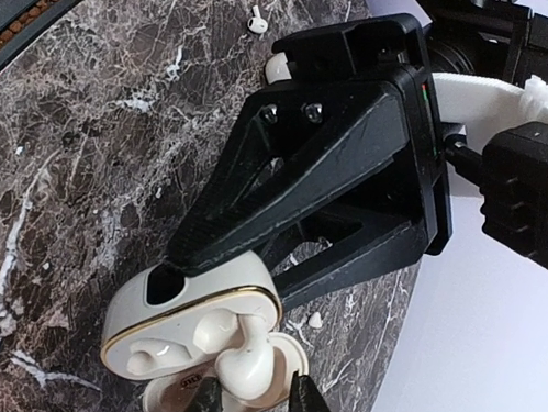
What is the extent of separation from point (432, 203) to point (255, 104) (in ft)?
0.250

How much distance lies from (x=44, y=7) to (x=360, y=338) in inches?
21.58

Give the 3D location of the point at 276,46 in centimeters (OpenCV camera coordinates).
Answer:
(0.1, -6.6, 14.6)

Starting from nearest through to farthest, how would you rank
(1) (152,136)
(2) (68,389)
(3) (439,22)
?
(3) (439,22) < (2) (68,389) < (1) (152,136)

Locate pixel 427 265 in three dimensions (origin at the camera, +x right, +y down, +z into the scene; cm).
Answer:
(33.3, 12.8, 76.3)

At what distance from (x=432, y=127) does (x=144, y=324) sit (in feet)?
0.369

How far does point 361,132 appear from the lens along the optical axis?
4.08 inches

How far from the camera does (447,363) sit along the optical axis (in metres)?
0.611

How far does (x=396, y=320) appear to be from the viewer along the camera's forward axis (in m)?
0.651

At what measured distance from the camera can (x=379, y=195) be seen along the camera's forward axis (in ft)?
0.456

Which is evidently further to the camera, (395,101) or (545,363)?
(545,363)

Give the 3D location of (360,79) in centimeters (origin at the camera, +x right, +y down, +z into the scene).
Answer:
(2.8, -4.1, 11.5)

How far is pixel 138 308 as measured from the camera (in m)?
0.094

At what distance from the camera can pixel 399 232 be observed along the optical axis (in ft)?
0.408

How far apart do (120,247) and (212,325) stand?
6.61 inches

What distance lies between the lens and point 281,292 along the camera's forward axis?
0.372ft

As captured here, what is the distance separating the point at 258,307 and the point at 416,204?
0.070 metres

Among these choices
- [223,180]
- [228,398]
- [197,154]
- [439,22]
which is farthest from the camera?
[197,154]

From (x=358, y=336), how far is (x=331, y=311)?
0.103 meters

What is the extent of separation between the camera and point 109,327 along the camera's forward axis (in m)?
0.094

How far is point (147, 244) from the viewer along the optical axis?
255 mm

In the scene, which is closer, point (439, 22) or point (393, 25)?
point (393, 25)

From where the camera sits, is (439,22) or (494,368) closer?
(439,22)
